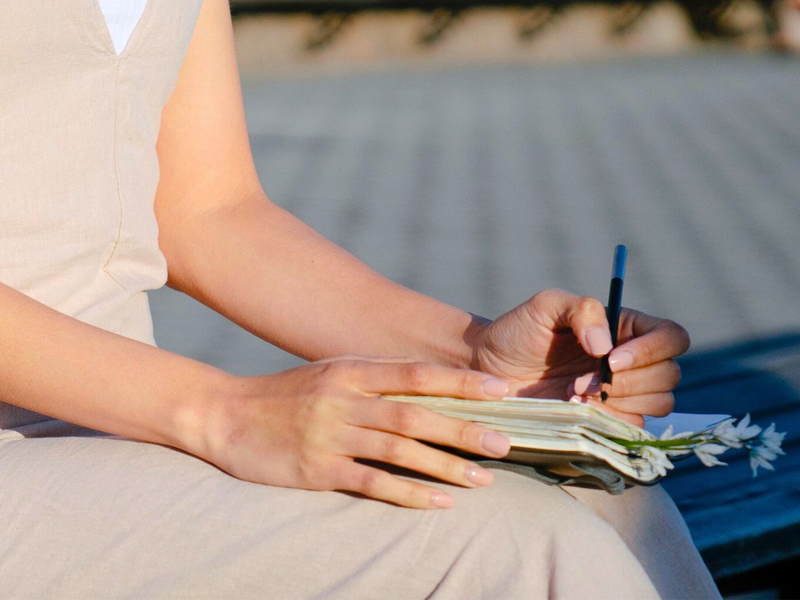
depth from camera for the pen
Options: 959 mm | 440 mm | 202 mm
959 mm
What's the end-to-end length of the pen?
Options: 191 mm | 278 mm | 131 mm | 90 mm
90 mm
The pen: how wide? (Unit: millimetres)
6 mm
